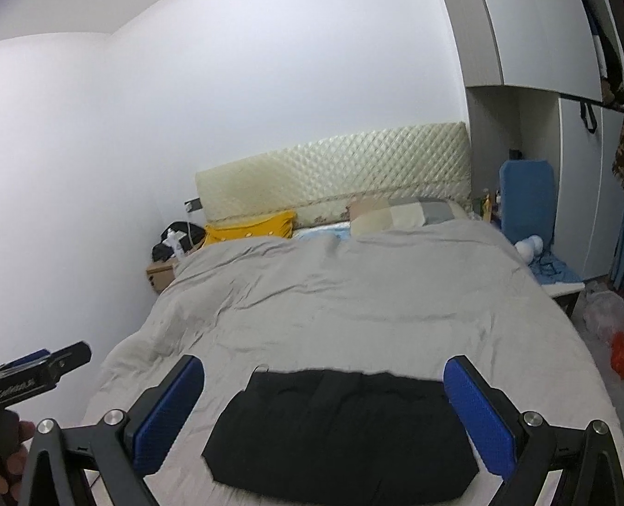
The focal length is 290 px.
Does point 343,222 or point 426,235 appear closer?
point 426,235

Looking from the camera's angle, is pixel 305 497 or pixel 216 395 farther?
pixel 216 395

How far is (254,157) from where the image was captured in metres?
1.733

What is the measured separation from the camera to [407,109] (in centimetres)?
151.7

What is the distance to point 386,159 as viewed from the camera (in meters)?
1.596

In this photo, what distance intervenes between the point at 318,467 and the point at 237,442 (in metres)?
0.211

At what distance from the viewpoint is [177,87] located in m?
1.603

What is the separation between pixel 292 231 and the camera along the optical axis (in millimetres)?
1855

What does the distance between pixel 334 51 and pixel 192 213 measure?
152.4cm

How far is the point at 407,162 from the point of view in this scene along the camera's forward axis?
1577 mm

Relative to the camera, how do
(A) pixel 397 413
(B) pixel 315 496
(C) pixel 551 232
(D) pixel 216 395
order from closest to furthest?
(B) pixel 315 496
(A) pixel 397 413
(D) pixel 216 395
(C) pixel 551 232

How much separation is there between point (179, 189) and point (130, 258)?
632 mm

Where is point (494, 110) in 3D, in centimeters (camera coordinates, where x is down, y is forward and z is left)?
(-90.8, 133.0, -109.5)

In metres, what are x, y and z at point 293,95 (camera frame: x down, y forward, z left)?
(-0.984, 1.580, 0.125)

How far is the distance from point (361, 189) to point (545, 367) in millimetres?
1394

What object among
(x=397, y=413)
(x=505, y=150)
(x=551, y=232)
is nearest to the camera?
(x=397, y=413)

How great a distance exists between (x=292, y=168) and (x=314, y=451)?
1551mm

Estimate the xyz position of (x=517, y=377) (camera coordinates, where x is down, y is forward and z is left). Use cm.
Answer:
(32.4, 56.8, -55.2)

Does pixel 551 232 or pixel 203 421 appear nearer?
pixel 203 421

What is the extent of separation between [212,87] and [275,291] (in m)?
1.425

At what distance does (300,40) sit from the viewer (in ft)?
4.604

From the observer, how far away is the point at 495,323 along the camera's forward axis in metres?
0.755

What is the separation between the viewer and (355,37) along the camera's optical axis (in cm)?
135.6
